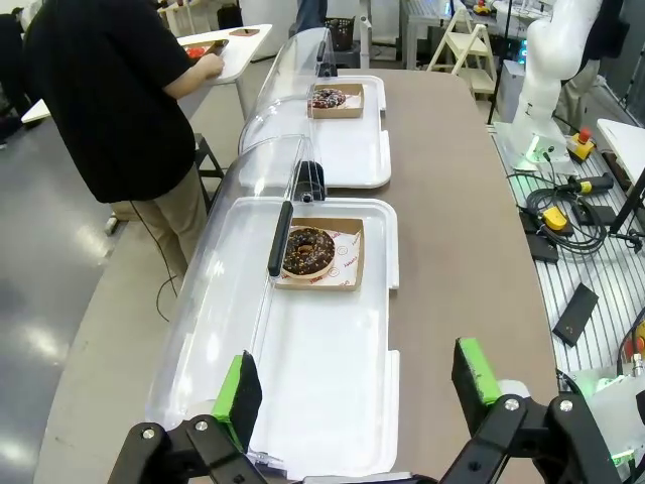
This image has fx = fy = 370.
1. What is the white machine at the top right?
A robot arm
2. I'm trying to figure out if point <199, 454> or point <312, 61> is closer to the camera. Which? Answer in a sentence.
Between point <199, 454> and point <312, 61>, the one that comes first in depth is point <199, 454>.
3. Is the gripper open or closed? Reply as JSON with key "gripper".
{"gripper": "open"}
4. distance from camera to the person @ <106, 90>? Answer in a sentence.
The camera's distance to the person @ <106, 90> comes out to 0.604 m.
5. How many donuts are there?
There are two donuts.
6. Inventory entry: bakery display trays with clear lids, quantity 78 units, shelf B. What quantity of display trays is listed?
78 units
